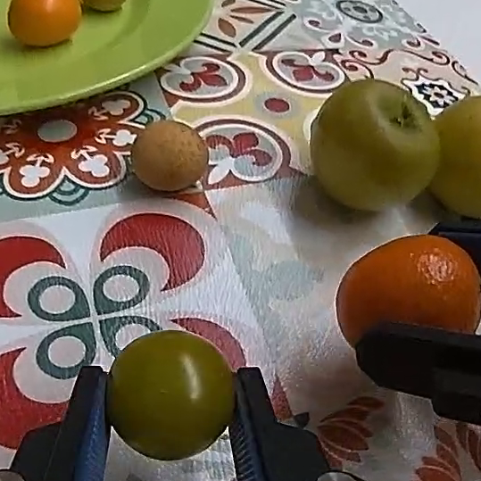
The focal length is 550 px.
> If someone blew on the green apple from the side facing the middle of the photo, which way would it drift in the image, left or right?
right
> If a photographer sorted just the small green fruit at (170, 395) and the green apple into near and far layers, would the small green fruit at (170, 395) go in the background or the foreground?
the foreground
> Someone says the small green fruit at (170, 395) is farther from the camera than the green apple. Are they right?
no
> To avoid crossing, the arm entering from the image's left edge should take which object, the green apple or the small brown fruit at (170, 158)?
the small brown fruit
